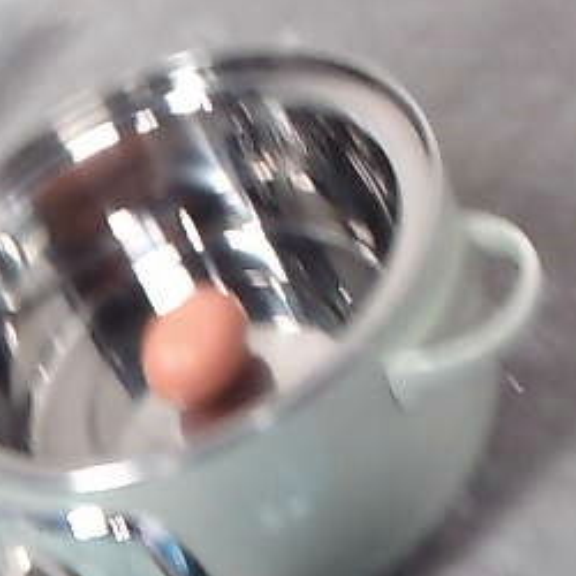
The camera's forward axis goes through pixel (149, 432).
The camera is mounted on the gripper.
(1) Taking the camera as the origin, where is the brown egg? Express it as x, y, z in m along x right, y down, z forward.
Solution: (0.019, -0.038, 0.446)
